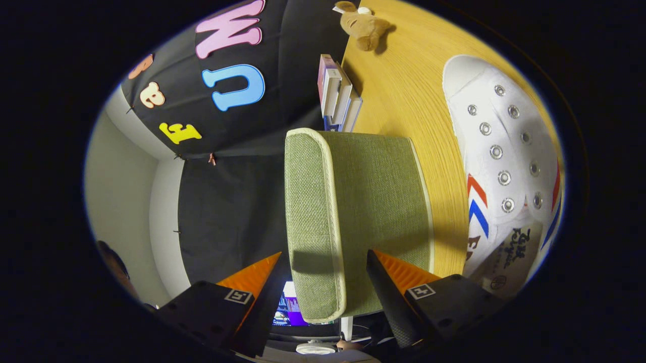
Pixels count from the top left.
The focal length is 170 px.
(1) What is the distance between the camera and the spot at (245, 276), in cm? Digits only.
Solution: 8.9
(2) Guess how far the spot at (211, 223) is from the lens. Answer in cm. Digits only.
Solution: 109.1
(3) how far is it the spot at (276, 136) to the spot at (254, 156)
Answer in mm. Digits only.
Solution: 321
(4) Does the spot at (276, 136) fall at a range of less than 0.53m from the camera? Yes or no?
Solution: no
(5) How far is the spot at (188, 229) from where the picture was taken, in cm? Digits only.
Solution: 104.9
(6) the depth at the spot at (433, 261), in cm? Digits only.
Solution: 16.5
